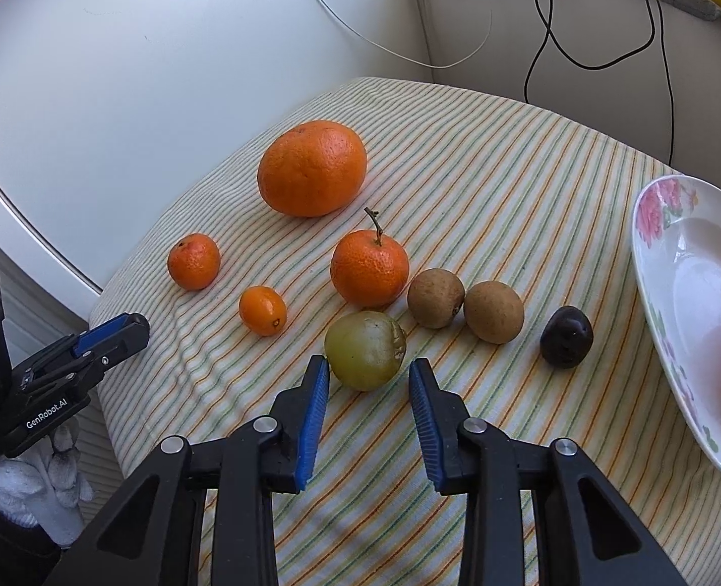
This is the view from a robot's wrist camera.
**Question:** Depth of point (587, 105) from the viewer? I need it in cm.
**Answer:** 28.6 cm

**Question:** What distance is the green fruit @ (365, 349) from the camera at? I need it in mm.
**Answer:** 113 mm

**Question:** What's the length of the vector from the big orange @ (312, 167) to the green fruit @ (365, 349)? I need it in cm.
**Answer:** 11.0 cm

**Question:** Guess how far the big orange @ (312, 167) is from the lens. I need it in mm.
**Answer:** 166 mm

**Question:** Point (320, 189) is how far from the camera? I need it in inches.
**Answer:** 6.8 in

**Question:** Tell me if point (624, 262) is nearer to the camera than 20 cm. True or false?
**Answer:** true

